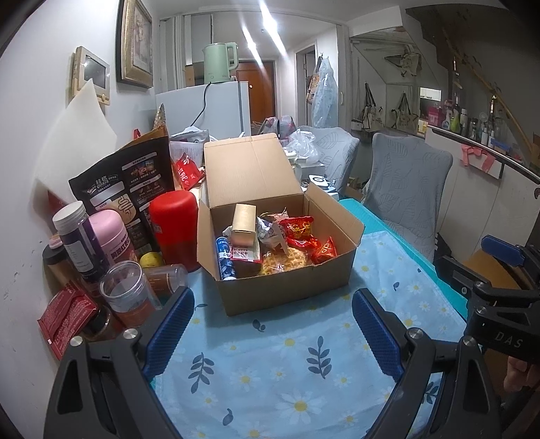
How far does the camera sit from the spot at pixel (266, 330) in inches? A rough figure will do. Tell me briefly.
12 in or so.

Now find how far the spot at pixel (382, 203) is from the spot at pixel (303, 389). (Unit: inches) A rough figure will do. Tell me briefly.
Roughly 39 in.

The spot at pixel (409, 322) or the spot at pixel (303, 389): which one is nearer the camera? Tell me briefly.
The spot at pixel (303, 389) is closer.

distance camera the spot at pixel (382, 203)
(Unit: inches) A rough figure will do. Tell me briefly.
The spot at pixel (382, 203) sits about 39 in away.

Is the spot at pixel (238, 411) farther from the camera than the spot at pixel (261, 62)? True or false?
false

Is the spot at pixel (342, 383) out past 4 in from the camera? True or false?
true

